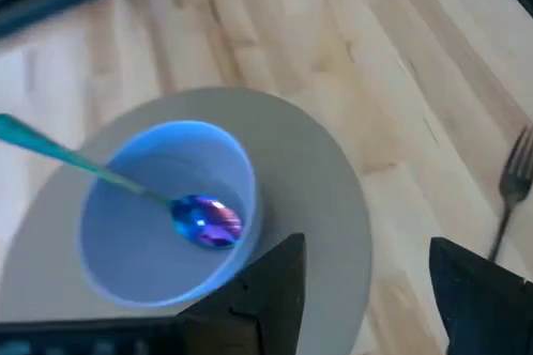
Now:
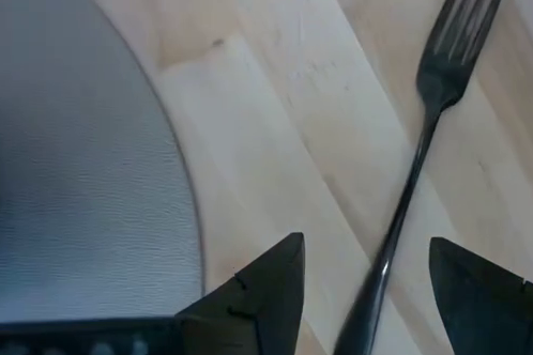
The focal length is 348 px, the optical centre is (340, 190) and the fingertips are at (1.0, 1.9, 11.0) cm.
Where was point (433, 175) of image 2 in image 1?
[513, 238]
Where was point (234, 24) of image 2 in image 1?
[401, 156]
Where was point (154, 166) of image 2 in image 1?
[353, 225]
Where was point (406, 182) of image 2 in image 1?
[495, 240]
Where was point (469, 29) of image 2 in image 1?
[528, 162]
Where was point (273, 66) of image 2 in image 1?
[420, 178]
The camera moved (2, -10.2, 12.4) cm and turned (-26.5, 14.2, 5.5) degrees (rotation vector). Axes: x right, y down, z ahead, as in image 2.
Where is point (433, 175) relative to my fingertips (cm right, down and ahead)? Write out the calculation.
Same point in image 1: (513, 238)
Lens distortion: small
Corrected for the turn = (513, 238) rotated by (26.5, -14.2, -5.5) degrees = (416, 62)
Shift in y = 62 − 175 = -113 px
Pixels from centre = 62 − 190 = -128 px
Depth = (focal length × move down − pixels from centre × move ahead) ÷ shift = (348 × (-10.2) − (-128) × 12.4) ÷ (-113) = (-3549.6 − (-1587.2)) ÷ (-113) = -1962.4 ÷ (-113) = 17.4 cm
Right of the camera = (x − centre x) × depth ÷ focal length = (433 − 340) × 17.4 ÷ 348 = 4.6 cm
Down from the camera = (y − centre y) × depth ÷ focal length = (175 − 190) × 17.4 ÷ 348 = -0.8 cm
From the fingertips = (right, down, depth) − fingertips = (4.6, -0.8, 17.4) − (1.0, 1.9, 11.0) = (3.6, -2.7, 6.4) cm
Between the fingers? no
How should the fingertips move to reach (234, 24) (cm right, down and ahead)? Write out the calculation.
Same point in image 1: (401, 156)
Lens distortion: small
Corrected for the turn = (401, 156) rotated by (26.5, -14.2, -5.5) degrees = (303, -30)
Shift in x = 303 − 234 = 69 px
Pixels from centre = 303 − 340 = -37 px
Depth = (focal length × move right − pixels from centre × move ahead) ÷ shift = (348 × 2 − (-37) × 12.4) ÷ 69 = (696 − (-458.8)) ÷ 69 = 1154.8 ÷ 69 = 16.7 cm
Right of the camera = (x − centre x) × depth ÷ focal length = (234 − 340) × 16.7 ÷ 348 = -5.1 cm
Down from the camera = (y − centre y) × depth ÷ focal length = (24 − 190) × 16.7 ÷ 348 = -8.0 cm
From the fingertips = (right, down, depth) − fingertips = (-5.1, -8.0, 16.7) − (1.0, 1.9, 11.0) = (-6.1, -9.9, 5.7) cm
Between the fingers? no
